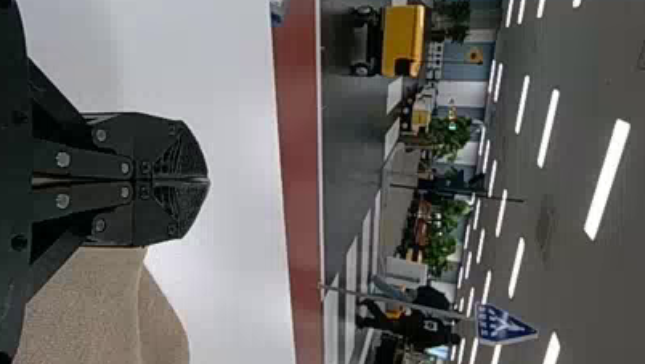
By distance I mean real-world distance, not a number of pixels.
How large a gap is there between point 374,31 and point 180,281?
3942 mm

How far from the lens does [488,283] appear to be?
9.03m

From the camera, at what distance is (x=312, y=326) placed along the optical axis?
3.65m

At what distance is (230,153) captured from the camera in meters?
0.47

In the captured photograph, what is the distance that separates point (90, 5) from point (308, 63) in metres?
2.66

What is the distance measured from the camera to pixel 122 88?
31.2 cm

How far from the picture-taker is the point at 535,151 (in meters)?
6.29

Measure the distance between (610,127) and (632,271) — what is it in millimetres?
1523

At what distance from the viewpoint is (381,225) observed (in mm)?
7023

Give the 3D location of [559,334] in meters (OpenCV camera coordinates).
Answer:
(2.907, 1.874, 4.234)

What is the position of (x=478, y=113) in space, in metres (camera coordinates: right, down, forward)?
(6.441, -2.846, 14.230)

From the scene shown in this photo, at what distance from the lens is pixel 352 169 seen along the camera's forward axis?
4.51m

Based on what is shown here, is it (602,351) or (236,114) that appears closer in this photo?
(236,114)

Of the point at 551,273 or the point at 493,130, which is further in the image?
the point at 493,130

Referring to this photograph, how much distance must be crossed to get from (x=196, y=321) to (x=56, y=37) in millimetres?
348

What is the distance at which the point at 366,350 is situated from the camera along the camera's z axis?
7.08m

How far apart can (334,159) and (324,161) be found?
32.4cm

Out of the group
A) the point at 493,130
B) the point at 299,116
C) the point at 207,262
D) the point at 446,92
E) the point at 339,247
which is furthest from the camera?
the point at 446,92

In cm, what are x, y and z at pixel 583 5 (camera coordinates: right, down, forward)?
(356.6, -241.7, 468.5)

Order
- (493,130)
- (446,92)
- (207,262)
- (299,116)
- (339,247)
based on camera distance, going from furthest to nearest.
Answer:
(446,92), (493,130), (339,247), (299,116), (207,262)

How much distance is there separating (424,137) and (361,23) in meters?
4.89

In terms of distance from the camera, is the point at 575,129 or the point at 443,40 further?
the point at 443,40

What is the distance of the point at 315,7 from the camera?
2.79m
